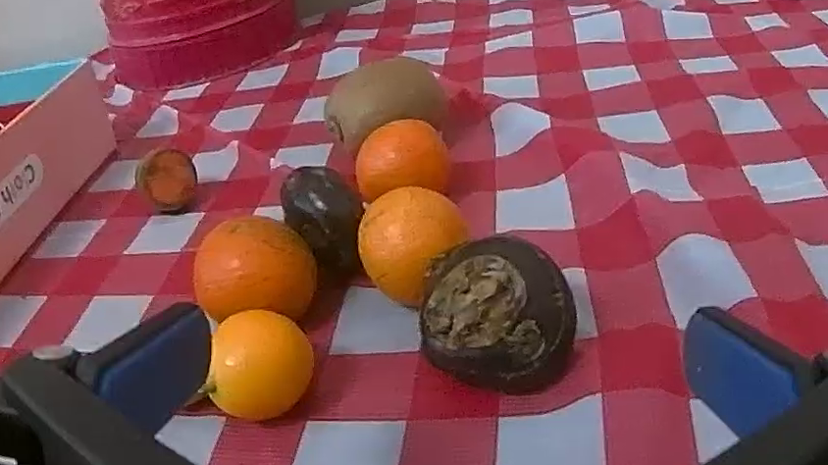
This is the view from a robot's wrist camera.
Check this for me: is the dark fruit located at [498, 316] narrower than 0.023 m? True or false? Answer: false
Is the kiwi located at [384, 90] closer to the camera or farther from it than the dark fruit located at [498, 316]? Answer: farther
